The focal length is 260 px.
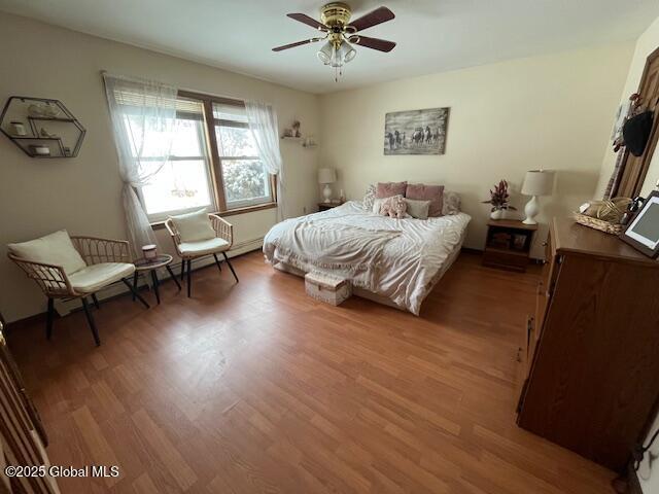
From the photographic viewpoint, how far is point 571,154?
296 cm

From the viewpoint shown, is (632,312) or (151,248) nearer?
(632,312)

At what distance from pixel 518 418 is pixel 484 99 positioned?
3.53 m

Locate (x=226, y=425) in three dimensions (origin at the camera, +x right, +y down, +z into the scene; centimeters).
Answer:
(-57, 98, 141)

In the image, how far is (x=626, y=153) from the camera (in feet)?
6.49

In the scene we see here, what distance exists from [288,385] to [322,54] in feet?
8.22

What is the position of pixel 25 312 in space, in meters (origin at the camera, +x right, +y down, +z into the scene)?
(-2.66, 0.57, 2.26)

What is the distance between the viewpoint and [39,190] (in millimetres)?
2201

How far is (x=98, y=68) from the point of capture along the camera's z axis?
2.36 metres

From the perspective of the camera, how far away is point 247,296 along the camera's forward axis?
2.75 meters

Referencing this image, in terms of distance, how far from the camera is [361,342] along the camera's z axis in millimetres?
2027

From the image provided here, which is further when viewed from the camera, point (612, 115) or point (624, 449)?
point (612, 115)

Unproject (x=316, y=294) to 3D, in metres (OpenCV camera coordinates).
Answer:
(-0.13, 0.49, 2.65)

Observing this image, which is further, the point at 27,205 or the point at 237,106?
the point at 237,106

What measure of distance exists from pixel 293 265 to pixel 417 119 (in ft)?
9.11

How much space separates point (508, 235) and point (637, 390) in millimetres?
2516

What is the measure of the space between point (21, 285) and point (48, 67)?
72.7 inches

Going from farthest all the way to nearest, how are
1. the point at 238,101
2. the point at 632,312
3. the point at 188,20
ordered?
the point at 238,101
the point at 188,20
the point at 632,312

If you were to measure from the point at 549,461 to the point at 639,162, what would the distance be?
6.51 ft

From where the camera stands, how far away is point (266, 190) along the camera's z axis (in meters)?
4.23

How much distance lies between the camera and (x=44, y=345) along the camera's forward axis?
6.74 feet

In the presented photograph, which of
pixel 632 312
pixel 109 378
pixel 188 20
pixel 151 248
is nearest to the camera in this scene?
pixel 632 312

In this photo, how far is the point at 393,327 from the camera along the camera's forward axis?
2.19 metres
